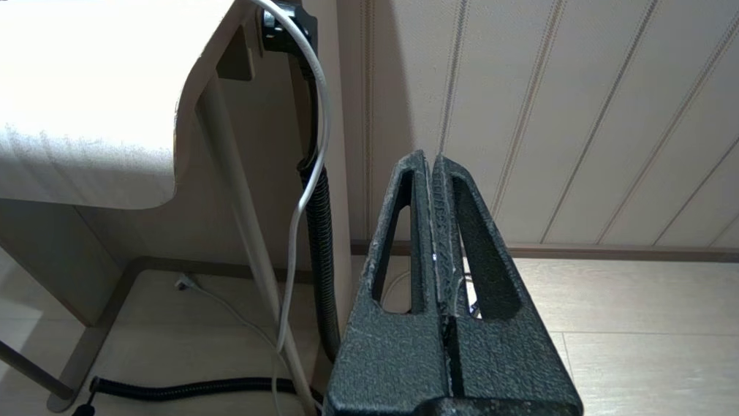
distance camera the floor at [688, 376]
A rough figure will do.
Maybe 91 cm.
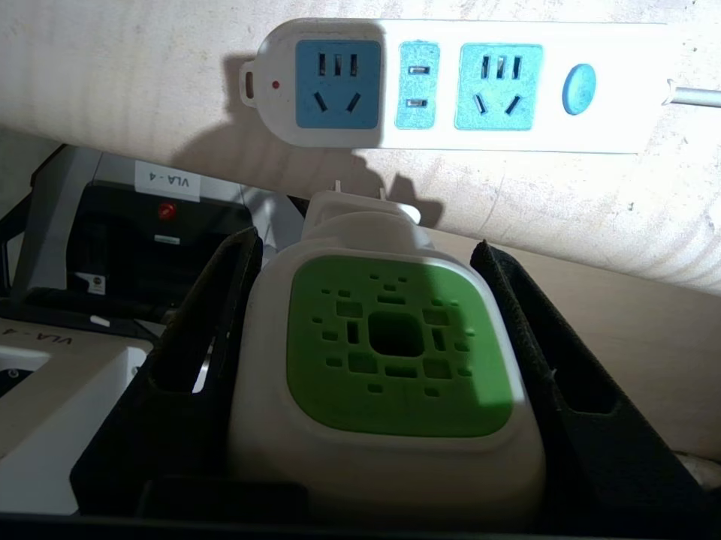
distance camera the spot at [271, 90]
A rough figure will do.
Maybe 19 cm.
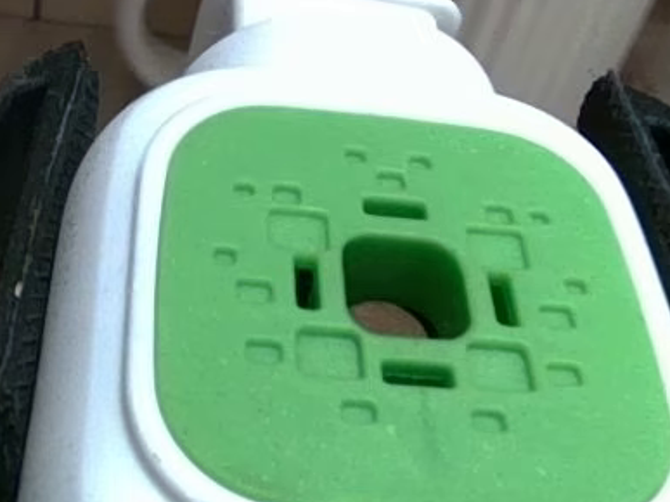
distance camera the spot at [80, 222]
A rough figure will do.
Maybe 9 cm.
